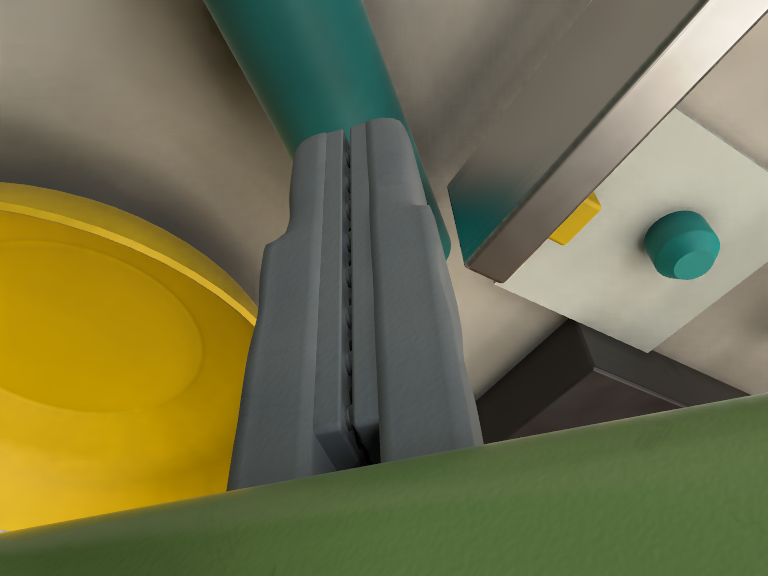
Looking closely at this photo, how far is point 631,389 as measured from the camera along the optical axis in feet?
0.93

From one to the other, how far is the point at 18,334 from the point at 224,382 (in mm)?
95

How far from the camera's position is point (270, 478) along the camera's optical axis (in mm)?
66

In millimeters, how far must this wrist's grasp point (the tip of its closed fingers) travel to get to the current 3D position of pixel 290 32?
38

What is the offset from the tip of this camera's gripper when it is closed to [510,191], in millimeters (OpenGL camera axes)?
(42, -9, -35)

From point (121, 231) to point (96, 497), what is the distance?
0.660 feet

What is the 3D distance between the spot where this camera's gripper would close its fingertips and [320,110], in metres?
0.04

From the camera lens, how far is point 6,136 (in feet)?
0.72

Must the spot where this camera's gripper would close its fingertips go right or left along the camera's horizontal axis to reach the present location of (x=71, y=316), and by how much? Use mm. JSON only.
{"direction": "left", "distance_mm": 135}

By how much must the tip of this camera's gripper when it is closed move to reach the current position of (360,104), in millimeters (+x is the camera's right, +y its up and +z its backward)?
(-1, 16, -35)

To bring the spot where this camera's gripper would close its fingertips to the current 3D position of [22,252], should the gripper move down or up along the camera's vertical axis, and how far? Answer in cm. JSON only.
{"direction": "down", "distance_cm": 2.3}

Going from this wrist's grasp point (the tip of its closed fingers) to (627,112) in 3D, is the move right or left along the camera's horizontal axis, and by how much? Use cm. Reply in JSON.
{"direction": "right", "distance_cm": 6.6}

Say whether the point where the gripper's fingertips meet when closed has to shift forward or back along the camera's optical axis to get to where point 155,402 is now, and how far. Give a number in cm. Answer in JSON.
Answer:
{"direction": "forward", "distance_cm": 17.8}

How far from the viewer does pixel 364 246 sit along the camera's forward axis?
92 mm

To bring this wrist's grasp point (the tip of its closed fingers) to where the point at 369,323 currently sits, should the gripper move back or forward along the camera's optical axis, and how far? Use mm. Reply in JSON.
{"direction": "back", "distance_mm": 61}

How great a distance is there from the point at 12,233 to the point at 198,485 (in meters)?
0.16

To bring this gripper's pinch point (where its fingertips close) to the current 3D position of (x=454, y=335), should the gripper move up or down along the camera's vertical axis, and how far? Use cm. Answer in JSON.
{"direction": "down", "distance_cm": 4.3}

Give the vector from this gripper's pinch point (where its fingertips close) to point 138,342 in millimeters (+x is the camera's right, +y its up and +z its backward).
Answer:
(-110, -63, -146)

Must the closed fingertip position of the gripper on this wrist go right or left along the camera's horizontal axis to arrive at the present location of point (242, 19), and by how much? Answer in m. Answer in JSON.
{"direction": "left", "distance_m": 0.031}

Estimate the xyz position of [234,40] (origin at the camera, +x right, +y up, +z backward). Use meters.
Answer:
(-0.040, 0.066, -0.163)
